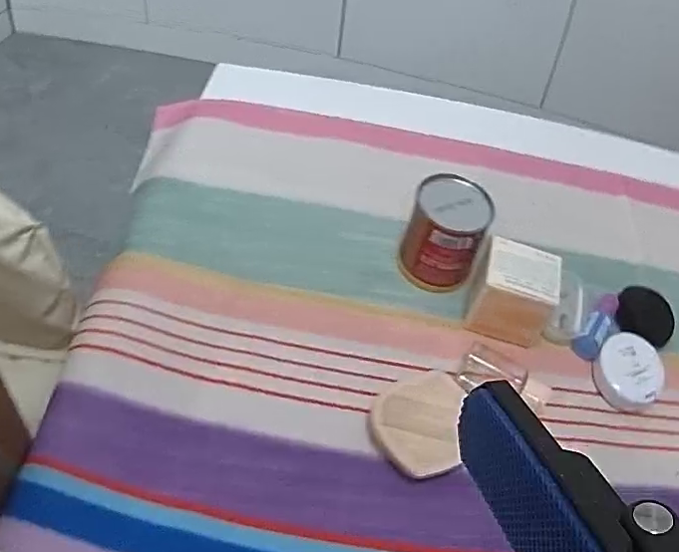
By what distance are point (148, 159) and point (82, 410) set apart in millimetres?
248

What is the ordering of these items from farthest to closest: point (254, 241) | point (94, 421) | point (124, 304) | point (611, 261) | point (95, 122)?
point (95, 122) > point (611, 261) > point (254, 241) > point (124, 304) > point (94, 421)

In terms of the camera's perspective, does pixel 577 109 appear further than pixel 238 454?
Yes

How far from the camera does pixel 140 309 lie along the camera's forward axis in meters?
0.381

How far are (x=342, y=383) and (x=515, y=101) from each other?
1.095m

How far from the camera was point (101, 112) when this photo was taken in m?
1.220

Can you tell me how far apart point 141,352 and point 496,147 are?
0.367 metres

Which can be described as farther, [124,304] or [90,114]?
[90,114]

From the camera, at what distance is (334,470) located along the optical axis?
339 mm

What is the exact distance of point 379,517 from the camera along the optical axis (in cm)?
32.5

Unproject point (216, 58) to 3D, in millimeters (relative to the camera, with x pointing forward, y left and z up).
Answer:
(1372, 282, 519)

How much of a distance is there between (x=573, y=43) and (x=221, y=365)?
1108mm

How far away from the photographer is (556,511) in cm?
8.1

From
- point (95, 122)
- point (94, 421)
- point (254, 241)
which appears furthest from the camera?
point (95, 122)

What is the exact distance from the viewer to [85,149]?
1139 millimetres

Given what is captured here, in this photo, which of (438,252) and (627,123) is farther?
(627,123)

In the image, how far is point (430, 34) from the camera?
122.1cm

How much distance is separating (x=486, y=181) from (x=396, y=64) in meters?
0.864

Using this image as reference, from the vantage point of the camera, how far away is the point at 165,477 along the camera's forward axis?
0.318 meters

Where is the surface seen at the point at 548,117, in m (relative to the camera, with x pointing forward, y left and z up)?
(1.304, -0.488, 0.341)

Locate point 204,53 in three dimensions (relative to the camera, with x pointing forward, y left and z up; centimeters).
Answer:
(136.7, 31.0, 53.2)

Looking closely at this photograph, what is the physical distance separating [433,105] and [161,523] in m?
0.451

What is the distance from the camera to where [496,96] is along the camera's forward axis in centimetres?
129.7
